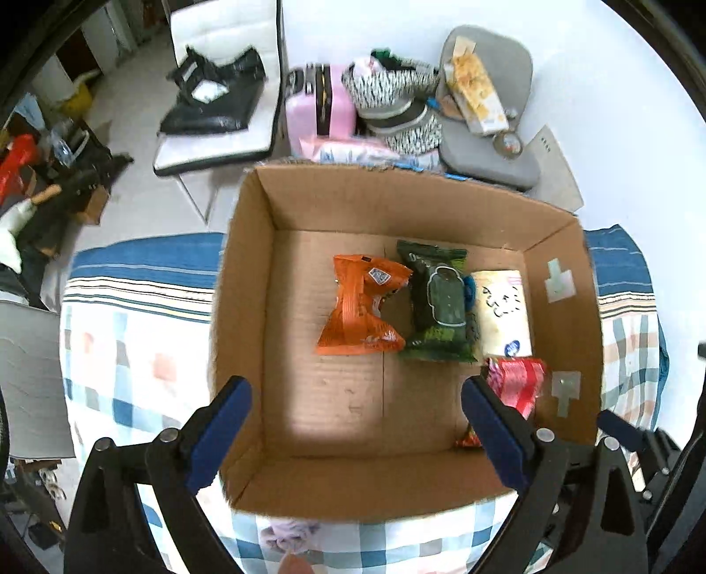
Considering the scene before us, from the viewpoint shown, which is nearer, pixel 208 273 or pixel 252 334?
pixel 252 334

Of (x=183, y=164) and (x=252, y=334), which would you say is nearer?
(x=252, y=334)

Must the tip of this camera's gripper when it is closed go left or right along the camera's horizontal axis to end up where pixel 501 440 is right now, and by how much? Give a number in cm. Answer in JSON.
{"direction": "right", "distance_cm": 4.9}

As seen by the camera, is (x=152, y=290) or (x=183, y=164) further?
(x=183, y=164)

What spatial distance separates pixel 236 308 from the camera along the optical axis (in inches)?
7.04

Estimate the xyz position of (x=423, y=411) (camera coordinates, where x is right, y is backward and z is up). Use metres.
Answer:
(0.069, -0.242, -0.110)

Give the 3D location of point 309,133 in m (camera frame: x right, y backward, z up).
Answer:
(-0.138, -0.753, 0.533)

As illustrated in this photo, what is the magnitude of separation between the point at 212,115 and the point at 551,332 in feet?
3.12

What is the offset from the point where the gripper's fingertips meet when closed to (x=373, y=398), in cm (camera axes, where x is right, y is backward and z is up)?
(1.9, -11.2, -5.8)

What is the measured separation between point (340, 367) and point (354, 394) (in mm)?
29

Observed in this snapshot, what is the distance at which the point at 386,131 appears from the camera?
2.380 feet

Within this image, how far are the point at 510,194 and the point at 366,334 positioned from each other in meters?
0.18

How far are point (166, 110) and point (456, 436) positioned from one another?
81.21 inches

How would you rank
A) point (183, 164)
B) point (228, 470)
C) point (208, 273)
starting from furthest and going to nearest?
point (183, 164) → point (208, 273) → point (228, 470)

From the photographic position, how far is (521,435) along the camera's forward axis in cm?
6.5

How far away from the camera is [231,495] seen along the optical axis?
12.7 centimetres

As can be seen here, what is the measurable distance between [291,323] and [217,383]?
4.53 inches

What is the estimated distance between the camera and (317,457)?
0.22 metres

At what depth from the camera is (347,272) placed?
0.775 feet

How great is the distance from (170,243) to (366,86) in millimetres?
682

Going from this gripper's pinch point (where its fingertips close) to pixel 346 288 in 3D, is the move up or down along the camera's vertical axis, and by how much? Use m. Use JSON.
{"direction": "up", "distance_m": 0.044}

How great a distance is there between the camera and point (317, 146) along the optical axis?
709 millimetres

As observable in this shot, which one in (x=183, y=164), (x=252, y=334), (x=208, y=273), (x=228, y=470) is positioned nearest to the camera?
(x=228, y=470)

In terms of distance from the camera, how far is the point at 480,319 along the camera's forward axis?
0.24 m

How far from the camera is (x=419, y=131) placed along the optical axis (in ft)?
2.35

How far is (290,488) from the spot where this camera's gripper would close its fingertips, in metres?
0.12

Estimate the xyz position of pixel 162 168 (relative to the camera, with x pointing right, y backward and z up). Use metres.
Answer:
(-0.569, -0.596, 0.389)
